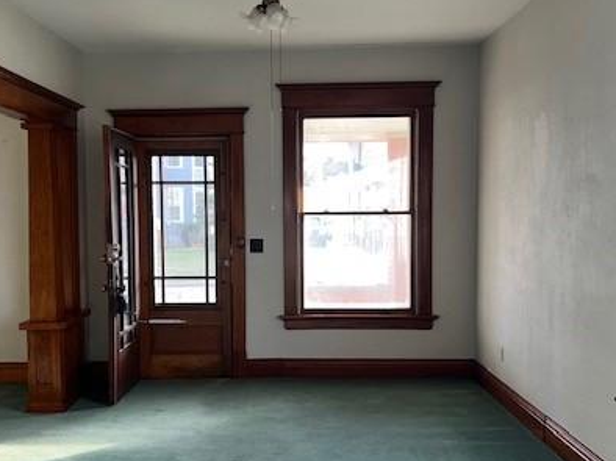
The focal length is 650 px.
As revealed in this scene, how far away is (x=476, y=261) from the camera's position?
5.61m

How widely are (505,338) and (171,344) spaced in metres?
2.75

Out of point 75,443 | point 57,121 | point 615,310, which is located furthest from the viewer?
point 57,121

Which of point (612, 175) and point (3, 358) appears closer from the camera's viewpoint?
point (612, 175)

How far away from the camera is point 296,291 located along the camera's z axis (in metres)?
5.58

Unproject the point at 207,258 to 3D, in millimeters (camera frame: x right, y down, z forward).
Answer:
(-881, 245, 5644)

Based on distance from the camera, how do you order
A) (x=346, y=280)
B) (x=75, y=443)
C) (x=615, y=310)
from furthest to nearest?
1. (x=346, y=280)
2. (x=75, y=443)
3. (x=615, y=310)

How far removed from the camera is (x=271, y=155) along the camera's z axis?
5543 mm

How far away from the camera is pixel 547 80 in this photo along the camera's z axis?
398 centimetres

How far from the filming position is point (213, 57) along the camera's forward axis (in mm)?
5503

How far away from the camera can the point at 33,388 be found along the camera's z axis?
4633mm

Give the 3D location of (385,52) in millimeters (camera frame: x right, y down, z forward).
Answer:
(632, -1472, 5492)

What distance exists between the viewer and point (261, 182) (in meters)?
5.55

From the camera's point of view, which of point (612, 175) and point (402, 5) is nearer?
point (612, 175)

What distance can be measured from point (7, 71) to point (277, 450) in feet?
9.13

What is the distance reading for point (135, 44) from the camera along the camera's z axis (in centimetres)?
518

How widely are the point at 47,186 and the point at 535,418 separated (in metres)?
3.63

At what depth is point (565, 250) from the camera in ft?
12.2

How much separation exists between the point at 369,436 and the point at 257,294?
1863mm

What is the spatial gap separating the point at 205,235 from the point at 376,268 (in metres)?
1.50

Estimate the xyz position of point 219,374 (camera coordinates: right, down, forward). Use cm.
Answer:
(-77, 125, 562)

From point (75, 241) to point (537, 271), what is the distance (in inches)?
131

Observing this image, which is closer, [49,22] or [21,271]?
[49,22]
